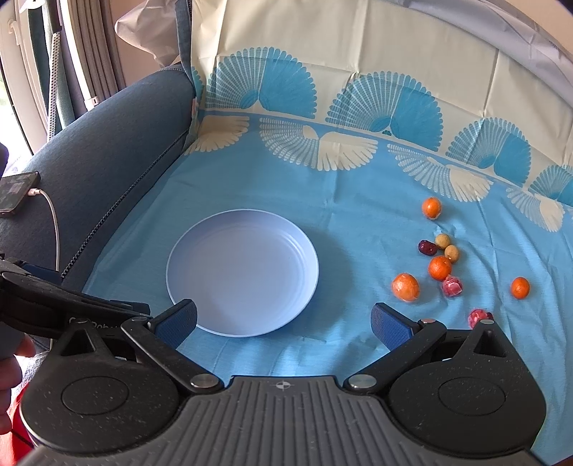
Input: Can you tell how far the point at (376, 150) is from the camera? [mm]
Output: 543 mm
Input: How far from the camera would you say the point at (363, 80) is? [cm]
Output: 48.3 cm
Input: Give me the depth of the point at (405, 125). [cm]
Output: 52.4 cm
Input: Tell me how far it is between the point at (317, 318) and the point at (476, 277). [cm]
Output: 27.1 cm
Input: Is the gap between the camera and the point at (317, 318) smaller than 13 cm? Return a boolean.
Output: false
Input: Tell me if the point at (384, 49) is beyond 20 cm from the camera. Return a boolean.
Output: true
